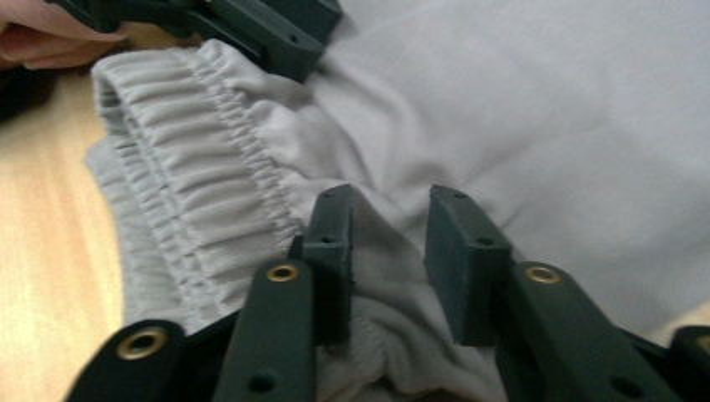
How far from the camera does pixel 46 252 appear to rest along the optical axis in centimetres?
14.9

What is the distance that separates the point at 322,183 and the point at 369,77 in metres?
0.075

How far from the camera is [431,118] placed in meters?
0.152

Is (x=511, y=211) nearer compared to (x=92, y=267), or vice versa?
(x=511, y=211)

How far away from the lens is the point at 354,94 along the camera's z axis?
16.3cm

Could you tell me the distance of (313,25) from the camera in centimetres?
16.4

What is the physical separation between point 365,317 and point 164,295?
5.8cm

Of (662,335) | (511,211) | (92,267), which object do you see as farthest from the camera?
(92,267)

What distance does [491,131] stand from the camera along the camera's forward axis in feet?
0.470

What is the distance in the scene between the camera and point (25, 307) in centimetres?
14.0

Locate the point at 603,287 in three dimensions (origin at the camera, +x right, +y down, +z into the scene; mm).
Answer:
(69, 24, 100)

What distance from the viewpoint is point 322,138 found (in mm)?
133

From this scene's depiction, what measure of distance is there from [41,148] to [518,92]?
222 millimetres

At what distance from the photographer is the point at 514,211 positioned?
0.119 metres

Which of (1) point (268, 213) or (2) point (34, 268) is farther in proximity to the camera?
(2) point (34, 268)

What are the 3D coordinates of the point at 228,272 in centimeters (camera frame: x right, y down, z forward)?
(-3.1, 1.8, 9.0)

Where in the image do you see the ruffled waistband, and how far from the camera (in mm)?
(191, 191), 95 mm
